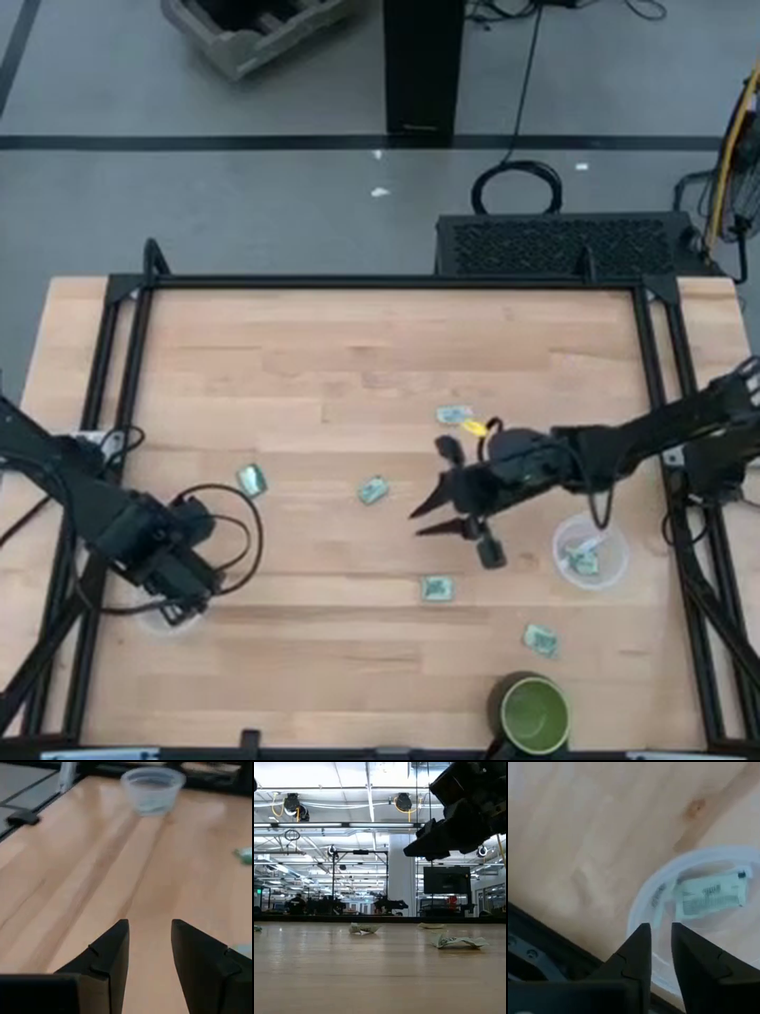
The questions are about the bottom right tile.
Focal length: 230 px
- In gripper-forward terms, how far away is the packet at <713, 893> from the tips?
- 6.1 cm
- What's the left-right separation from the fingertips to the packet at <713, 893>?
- 4.6 cm to the right
